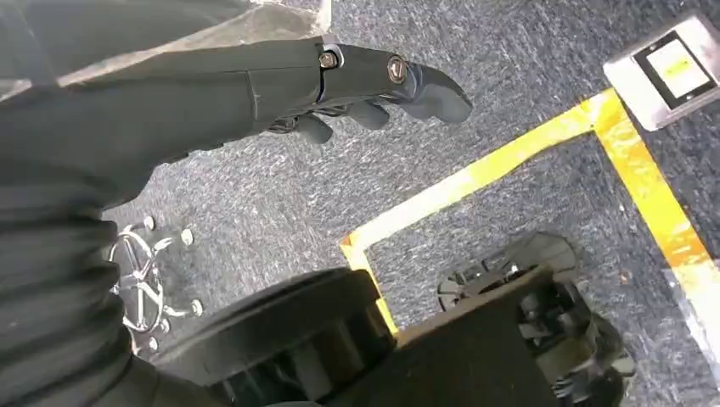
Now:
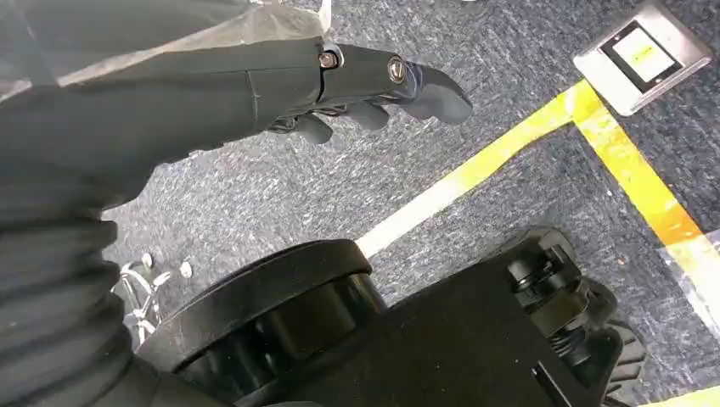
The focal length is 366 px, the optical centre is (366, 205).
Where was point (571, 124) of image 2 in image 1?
[592, 133]
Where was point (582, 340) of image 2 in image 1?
[585, 382]
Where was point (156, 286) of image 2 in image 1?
[157, 250]
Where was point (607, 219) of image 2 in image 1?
[616, 233]
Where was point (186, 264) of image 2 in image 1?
[187, 232]
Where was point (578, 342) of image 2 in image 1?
[580, 383]
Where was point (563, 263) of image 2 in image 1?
[573, 301]
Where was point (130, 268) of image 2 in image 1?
[131, 230]
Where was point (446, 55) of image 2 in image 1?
[470, 47]
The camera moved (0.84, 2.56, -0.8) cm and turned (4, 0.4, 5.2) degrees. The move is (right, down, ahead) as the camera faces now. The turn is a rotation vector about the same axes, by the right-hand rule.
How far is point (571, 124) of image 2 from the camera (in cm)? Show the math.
Same point in image 1: (592, 133)
Lens distortion: small
With the camera's turn undone = (592, 133) rotated by (-4, -0.4, -5.2) degrees = (579, 140)
Disparity in y = 140 - 124 = 16 px
Pixels from centre = 140 - 205 = -65 px
Depth = (focal length * move down - pixels from centre * move ahead) / disparity = (366 * 2.56 - (-65) * (-0.8)) / 16 = (936.96 - 52) / 16 = 884.96 / 16 = 55.3 cm
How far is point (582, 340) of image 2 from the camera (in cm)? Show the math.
Same point in image 1: (585, 382)
Lens distortion: small
With the camera's turn undone = (585, 382) rotated by (-4, -0.4, -5.2) degrees = (606, 392)
Disparity in y = 392 - 340 = 52 px
Pixels from centre = 392 - 205 = 187 px
Depth = (focal length * move down - pixels from centre * move ahead) / disparity = (366 * 2.56 - 187 * (-0.8)) / 52 = (936.96 - (-149.6)) / 52 = 1086.56 / 52 = 20.9 cm
